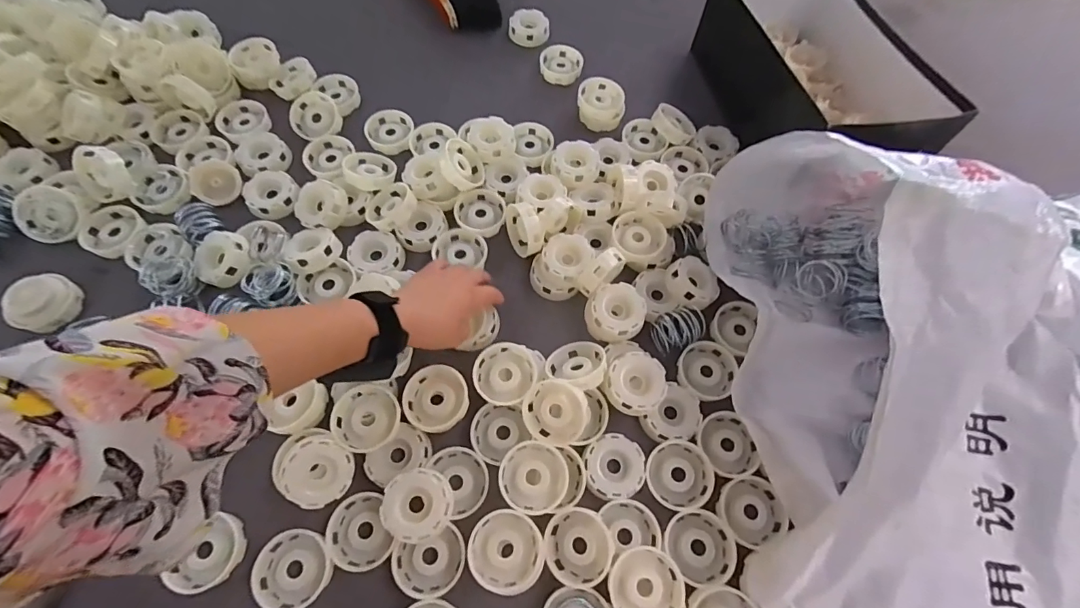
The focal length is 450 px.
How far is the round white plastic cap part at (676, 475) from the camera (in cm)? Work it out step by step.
Opposite edges: (680, 439), (680, 511)
True size ~ 7.5 cm
Size in the image = 511 - 439 = 72 px
Depth = focal length * true size / size in the image = 450 * 7.5 / 72 = 46.9 cm
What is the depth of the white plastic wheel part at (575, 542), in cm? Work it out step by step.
Opposite edges: (579, 507), (579, 587)
True size ~ 7.6 cm
Size in the image = 587 - 507 = 80 px
Depth = focal length * true size / size in the image = 450 * 7.6 / 80 = 42.8 cm
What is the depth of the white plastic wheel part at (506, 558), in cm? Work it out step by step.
Opposite edges: (507, 508), (507, 596)
True size ~ 8.2 cm
Size in the image = 596 - 508 = 88 px
Depth = focal length * true size / size in the image = 450 * 8.2 / 88 = 41.9 cm
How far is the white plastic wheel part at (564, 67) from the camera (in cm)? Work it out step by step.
Opposite edges: (539, 63), (584, 63)
True size ~ 7.3 cm
Size in the image = 584 - 539 = 45 px
Depth = focal length * true size / size in the image = 450 * 7.3 / 45 = 73.0 cm
